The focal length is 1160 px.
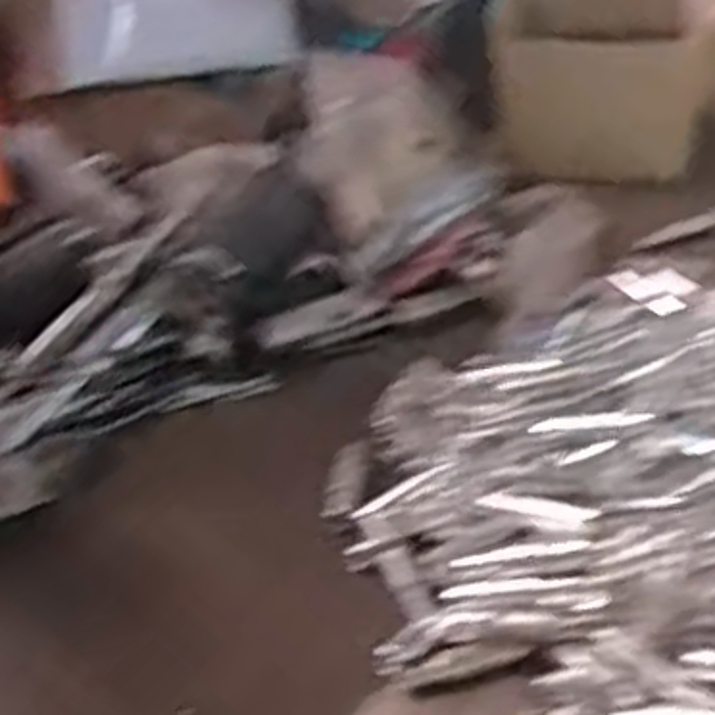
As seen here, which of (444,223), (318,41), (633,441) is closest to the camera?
(633,441)

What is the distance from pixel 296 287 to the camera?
65.4 centimetres

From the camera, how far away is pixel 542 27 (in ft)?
2.825

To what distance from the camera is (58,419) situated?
57.6cm

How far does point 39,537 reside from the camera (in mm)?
534

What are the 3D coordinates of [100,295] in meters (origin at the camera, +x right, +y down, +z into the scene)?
(-0.142, -0.035, 0.641)

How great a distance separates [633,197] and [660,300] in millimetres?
133

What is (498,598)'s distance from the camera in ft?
1.501

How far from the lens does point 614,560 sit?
43.6 cm

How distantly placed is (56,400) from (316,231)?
0.198m

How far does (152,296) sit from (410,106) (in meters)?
0.206

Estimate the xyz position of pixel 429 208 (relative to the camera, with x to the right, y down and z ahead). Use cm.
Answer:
(4.2, -8.8, 67.6)

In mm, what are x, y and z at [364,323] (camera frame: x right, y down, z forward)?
(4, -19, 650)

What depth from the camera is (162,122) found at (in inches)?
28.27

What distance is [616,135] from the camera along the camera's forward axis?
2.728ft

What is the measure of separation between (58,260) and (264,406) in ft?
0.516

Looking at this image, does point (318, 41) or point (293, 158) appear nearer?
point (293, 158)

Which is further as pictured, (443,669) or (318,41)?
(318,41)

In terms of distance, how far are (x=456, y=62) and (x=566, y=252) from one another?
0.868 ft

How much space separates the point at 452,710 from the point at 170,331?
0.270 meters

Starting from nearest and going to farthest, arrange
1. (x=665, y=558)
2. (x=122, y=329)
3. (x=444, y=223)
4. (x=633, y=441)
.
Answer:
(x=665, y=558) < (x=633, y=441) < (x=122, y=329) < (x=444, y=223)

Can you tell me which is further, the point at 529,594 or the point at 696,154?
the point at 696,154

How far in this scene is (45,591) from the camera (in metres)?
0.518
